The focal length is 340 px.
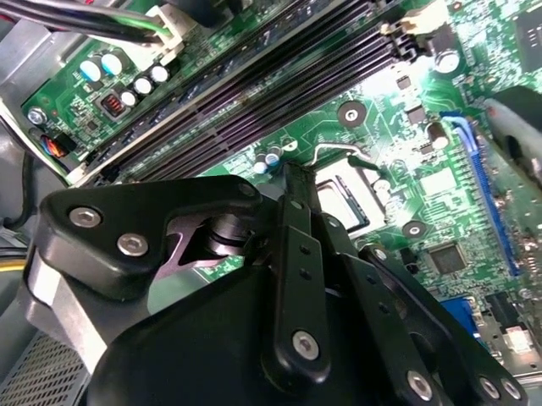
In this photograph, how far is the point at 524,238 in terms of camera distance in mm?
112

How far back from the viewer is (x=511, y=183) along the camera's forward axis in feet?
0.34

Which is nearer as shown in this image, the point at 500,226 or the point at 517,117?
the point at 517,117

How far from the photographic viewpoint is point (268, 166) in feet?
0.51

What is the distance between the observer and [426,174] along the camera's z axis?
155 mm

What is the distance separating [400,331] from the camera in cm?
7.9

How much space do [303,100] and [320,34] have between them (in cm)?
2.5

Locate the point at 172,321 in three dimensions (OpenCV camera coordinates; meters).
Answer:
(-0.018, 0.023, 0.063)

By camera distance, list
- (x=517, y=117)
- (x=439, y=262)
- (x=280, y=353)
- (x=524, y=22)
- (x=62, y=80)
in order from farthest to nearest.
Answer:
(x=439, y=262)
(x=62, y=80)
(x=524, y=22)
(x=517, y=117)
(x=280, y=353)

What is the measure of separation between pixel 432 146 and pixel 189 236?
0.11m

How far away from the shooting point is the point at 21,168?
0.609ft

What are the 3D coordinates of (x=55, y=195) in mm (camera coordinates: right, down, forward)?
(-48, -1, 74)

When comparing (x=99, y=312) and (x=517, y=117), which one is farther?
(x=517, y=117)

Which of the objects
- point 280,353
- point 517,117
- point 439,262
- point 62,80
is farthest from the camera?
point 439,262

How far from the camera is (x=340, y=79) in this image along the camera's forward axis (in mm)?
127

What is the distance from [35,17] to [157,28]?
32 millimetres

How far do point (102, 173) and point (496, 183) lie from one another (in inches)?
6.47

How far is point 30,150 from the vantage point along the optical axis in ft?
0.51

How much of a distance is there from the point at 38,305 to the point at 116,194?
3.2 centimetres

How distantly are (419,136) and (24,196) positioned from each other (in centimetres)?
21.5

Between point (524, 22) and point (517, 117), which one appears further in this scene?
point (524, 22)

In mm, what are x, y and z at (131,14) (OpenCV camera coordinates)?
(-39, -52, 93)

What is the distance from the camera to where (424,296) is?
4.11 inches
